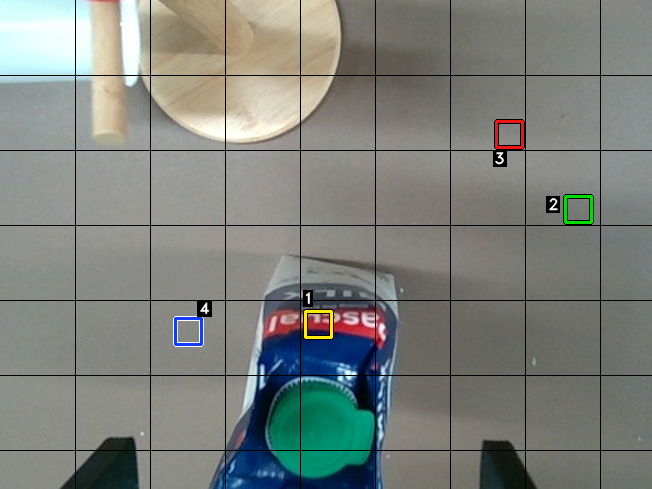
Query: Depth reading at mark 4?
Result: About 397 mm from the camera.
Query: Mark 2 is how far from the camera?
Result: Close to 372 mm.
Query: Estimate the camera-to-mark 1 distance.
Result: I'd say 216 mm.
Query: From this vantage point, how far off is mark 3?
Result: 366 mm or so.
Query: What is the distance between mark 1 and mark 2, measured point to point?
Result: Roughly 234 mm in a straight line.
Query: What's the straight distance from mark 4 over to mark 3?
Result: ~247 mm
